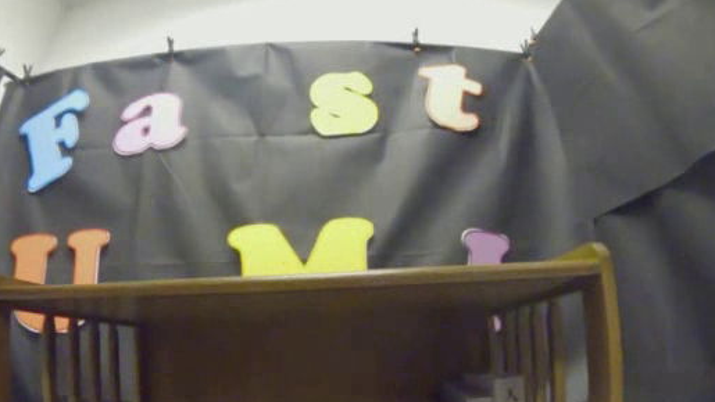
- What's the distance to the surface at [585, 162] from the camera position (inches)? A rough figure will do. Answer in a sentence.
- From the viewpoint of this photo, the surface at [585, 162] is 44 in away.
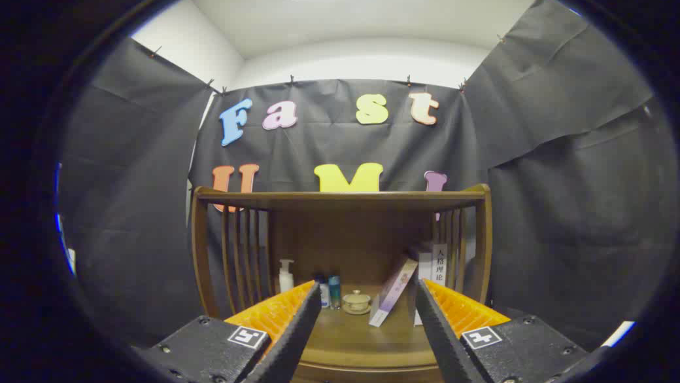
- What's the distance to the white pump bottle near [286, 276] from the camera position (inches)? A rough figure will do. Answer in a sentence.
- From the viewpoint of this photo, the white pump bottle near [286, 276] is 23 in away.
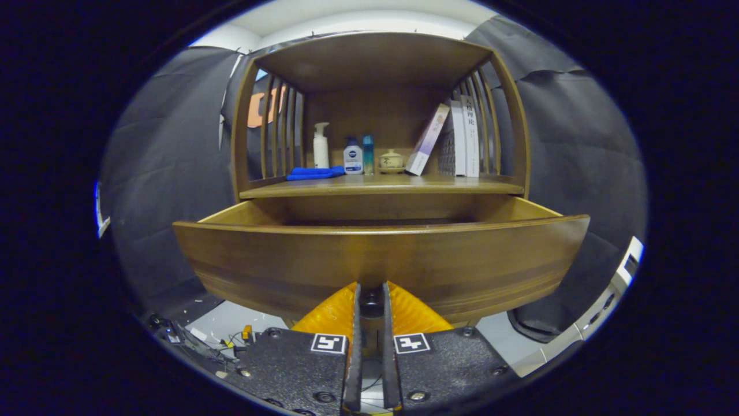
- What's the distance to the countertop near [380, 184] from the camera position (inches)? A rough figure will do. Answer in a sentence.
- From the viewpoint of this photo, the countertop near [380, 184] is 12 in away.
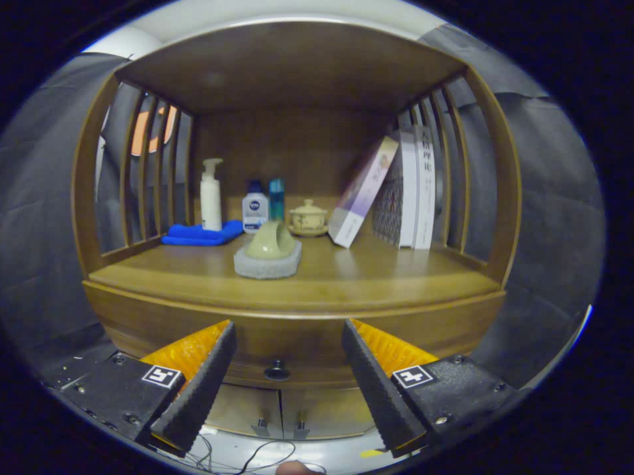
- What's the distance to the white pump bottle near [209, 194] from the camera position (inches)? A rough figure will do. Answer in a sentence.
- From the viewpoint of this photo, the white pump bottle near [209, 194] is 16 in away.
